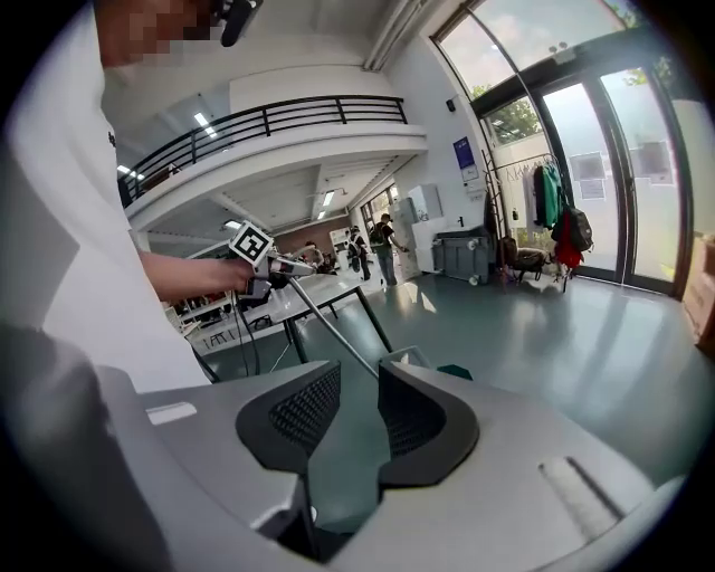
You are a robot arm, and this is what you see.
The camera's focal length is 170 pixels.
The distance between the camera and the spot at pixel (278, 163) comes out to 1.96 m.
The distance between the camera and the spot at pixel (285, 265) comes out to 0.36 m.
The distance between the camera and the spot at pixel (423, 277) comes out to 3.12 m.
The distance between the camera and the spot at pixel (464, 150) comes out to 1.95 m.
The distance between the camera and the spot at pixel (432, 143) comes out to 2.40 m.
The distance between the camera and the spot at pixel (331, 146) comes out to 2.12 m.
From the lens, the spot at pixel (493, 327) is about 1.25 m away.
